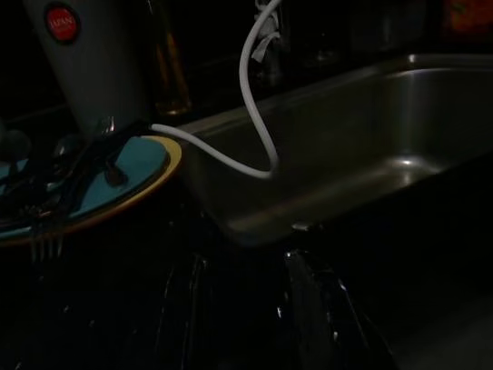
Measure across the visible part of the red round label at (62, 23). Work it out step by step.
Physical size ≈ 3.7 cm
Endpoints: (48, 28), (76, 19)
Size in pixels = √((76 − 48)² + (28 − 19)²) = 29 px
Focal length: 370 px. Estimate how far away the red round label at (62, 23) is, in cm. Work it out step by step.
Depth = focal length × physical size ÷ size in pixels = 370 × 3.7 ÷ 29 = 47.2 cm
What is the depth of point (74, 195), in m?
0.30
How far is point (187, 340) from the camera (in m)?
0.07
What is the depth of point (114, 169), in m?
0.35
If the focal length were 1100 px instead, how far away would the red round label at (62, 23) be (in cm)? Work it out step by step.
Depth = focal length × physical size ÷ size in pixels = 1100 × 3.7 ÷ 29 = 140.3 cm
